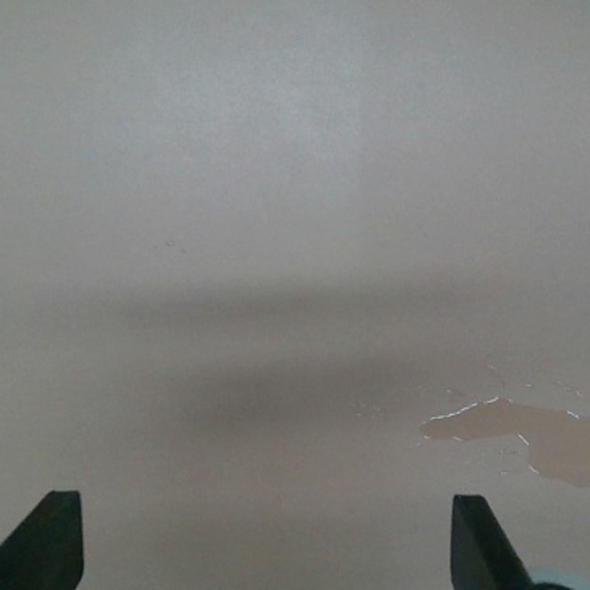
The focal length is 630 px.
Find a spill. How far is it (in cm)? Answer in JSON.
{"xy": [574, 450], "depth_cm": 58.0}
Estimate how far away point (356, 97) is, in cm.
52.7
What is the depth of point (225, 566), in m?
0.584
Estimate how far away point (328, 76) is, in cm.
52.4
